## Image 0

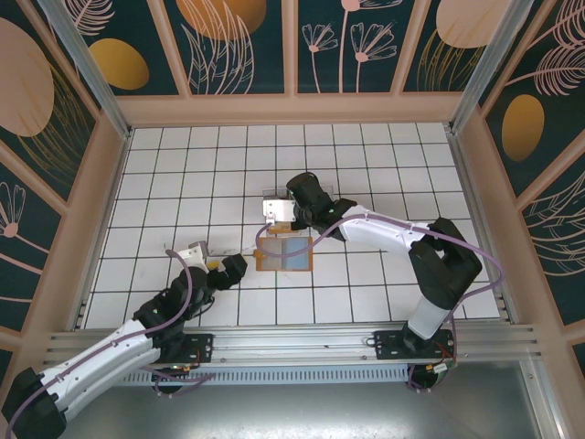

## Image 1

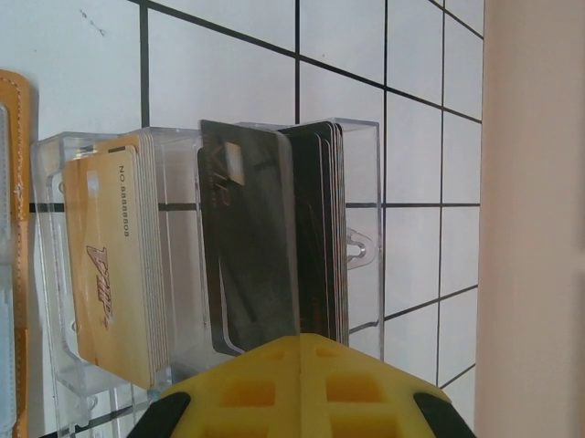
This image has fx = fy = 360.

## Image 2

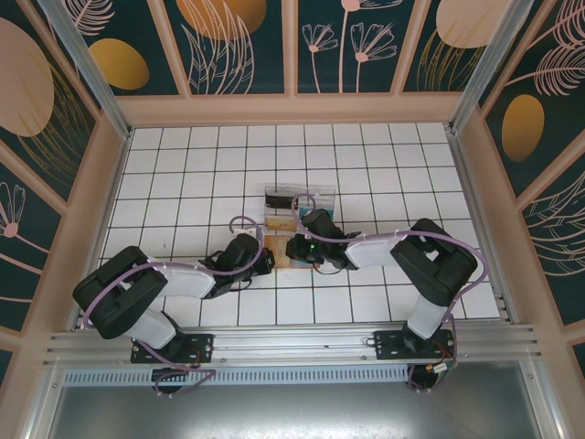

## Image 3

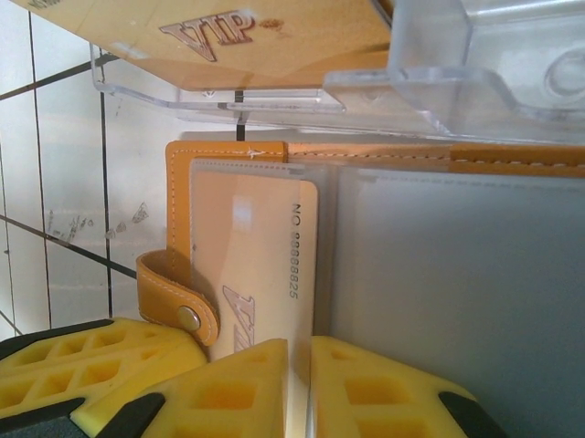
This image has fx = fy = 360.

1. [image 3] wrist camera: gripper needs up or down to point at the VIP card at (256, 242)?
Up
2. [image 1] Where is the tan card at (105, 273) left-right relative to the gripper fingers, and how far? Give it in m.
0.073 m left
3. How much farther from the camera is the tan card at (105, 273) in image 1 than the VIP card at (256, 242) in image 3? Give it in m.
0.035 m
